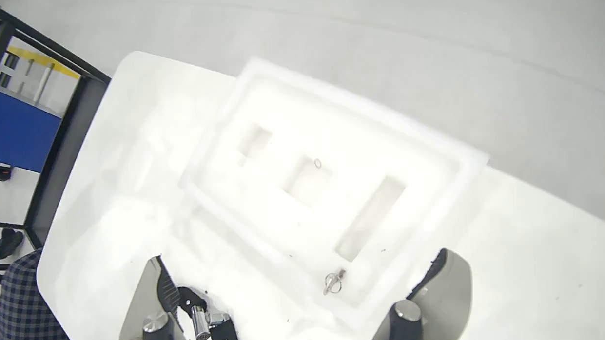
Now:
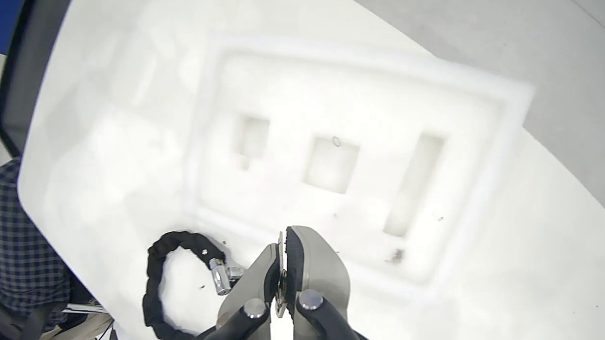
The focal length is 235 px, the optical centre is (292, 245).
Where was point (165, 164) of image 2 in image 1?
[157, 232]
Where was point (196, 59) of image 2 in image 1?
[180, 151]
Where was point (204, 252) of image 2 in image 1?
[187, 302]
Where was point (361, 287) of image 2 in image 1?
[332, 312]
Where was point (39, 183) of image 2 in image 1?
[55, 265]
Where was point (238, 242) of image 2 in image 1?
[217, 289]
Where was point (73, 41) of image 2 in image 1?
[92, 152]
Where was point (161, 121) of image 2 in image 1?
[155, 199]
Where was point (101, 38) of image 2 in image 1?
[112, 147]
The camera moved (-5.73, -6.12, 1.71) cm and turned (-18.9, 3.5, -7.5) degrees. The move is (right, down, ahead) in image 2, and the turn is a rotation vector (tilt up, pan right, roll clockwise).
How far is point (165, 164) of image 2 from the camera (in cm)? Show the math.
Match in image 1: (157, 232)
Lens distortion: small
Corrected for the turn = (157, 232) rotated by (18.9, -3.5, 7.5) degrees = (132, 126)
Disparity in y = 126 - 164 = -38 px
Pixels from centre = 126 - 245 = -119 px
Depth = (focal length × move down - pixels from centre × move ahead) / disparity = (235 × (-6.12) - (-119) × 1.71) / (-38) = (-1438.2 - (-203.49)) / (-38) = -1234.71 / (-38) = 32.5 cm
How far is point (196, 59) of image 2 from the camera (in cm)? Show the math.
Match in image 1: (180, 151)
Lens distortion: too large to triangulate
Depth by eye ≈ 28.2 cm
